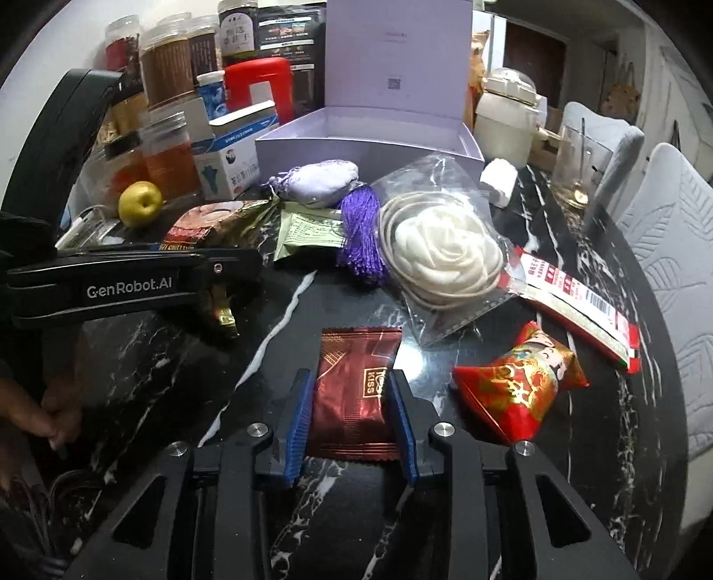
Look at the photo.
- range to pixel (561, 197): 11.4 inches
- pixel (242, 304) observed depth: 6.4 inches
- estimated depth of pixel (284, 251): 7.0 inches
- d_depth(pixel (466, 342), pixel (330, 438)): 1.4 inches
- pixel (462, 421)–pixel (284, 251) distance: 5.8 inches
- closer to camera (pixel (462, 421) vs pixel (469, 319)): pixel (462, 421)
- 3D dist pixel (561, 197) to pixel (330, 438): 16.7 inches
